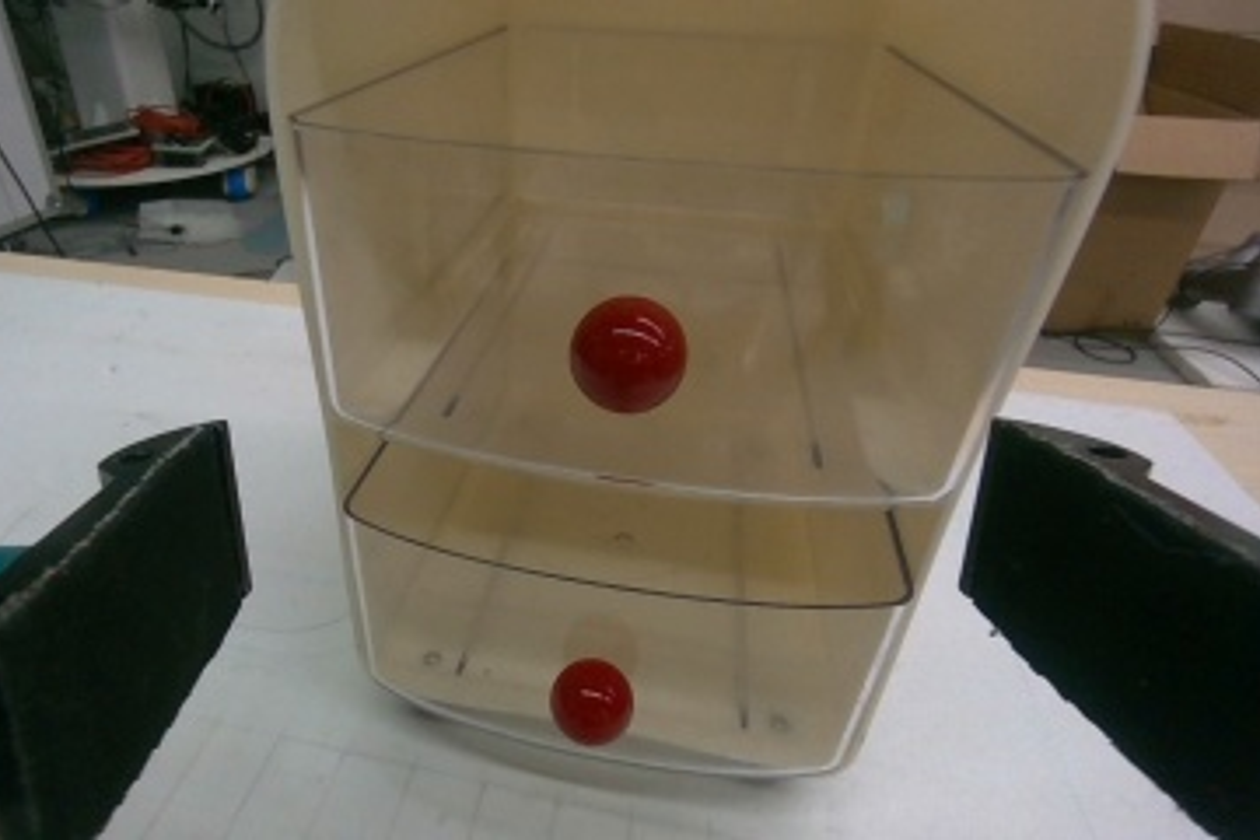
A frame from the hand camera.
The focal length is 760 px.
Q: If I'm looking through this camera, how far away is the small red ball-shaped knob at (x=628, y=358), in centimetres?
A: 10.8 centimetres
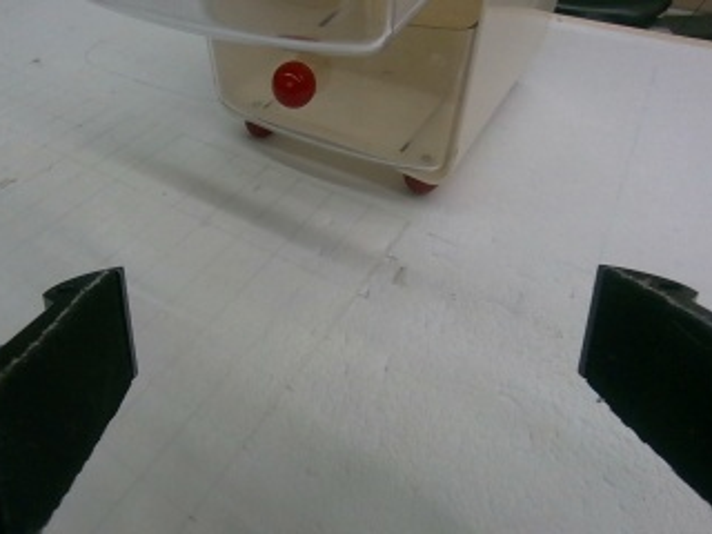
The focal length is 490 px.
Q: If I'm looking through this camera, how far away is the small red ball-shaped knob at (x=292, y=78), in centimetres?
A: 18.3 centimetres
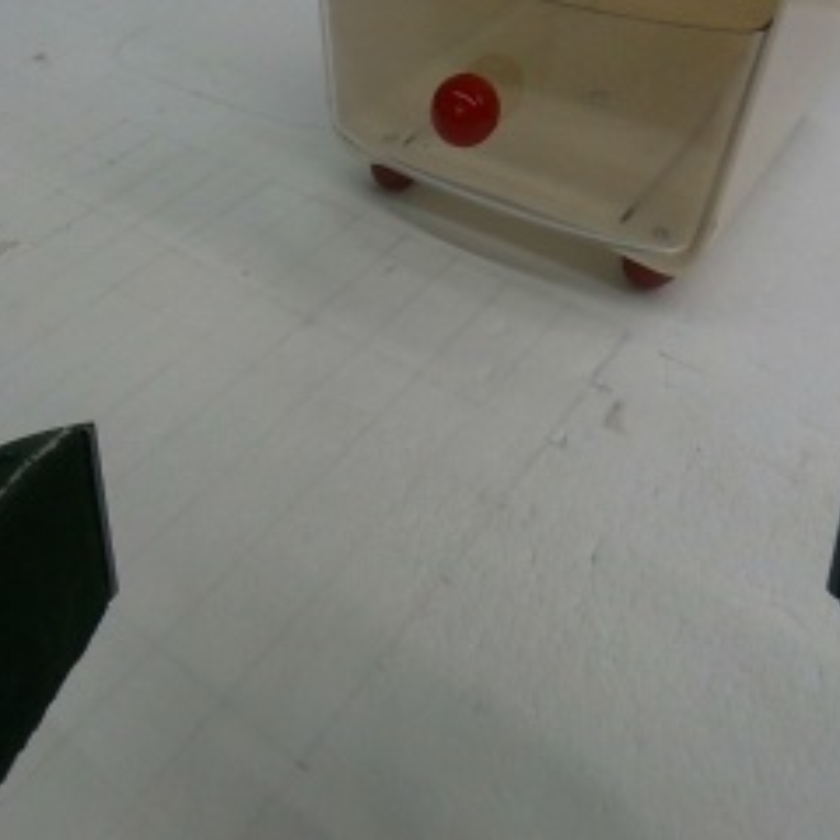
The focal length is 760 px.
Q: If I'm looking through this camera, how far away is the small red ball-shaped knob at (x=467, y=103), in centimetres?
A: 18.4 centimetres
